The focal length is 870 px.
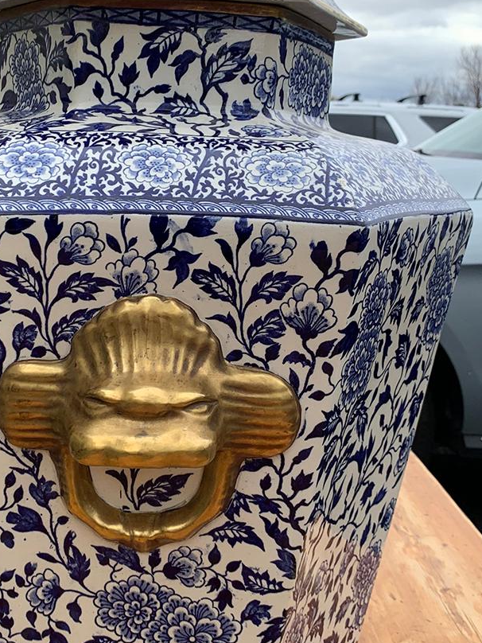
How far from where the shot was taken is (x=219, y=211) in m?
0.66

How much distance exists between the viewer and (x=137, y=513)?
2.42 feet

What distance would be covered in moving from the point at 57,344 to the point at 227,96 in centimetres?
28

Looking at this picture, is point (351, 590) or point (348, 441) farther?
point (351, 590)

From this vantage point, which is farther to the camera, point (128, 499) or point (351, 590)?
point (351, 590)

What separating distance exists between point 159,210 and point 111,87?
0.62 feet

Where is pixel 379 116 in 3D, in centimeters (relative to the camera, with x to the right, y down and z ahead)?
(101, -150, 644)

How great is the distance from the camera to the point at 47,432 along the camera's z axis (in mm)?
694

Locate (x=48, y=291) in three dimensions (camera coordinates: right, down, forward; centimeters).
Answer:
(-15, -2, 67)

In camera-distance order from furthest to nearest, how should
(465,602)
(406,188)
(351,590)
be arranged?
(465,602), (351,590), (406,188)

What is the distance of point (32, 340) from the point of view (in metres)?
0.69

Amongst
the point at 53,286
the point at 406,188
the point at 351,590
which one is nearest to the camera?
the point at 53,286

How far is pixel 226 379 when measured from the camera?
0.70 meters

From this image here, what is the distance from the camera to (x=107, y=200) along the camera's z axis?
0.66 m

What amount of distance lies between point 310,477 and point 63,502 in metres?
0.21

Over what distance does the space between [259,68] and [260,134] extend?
10 cm

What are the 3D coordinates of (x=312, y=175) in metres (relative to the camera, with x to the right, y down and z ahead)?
(0.06, -0.12, 0.70)

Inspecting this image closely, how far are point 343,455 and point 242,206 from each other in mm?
256

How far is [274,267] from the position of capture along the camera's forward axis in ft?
2.22

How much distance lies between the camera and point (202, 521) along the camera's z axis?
2.42 feet

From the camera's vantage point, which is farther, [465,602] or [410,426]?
[465,602]

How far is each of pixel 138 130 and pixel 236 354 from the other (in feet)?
0.67

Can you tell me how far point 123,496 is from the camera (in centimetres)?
73
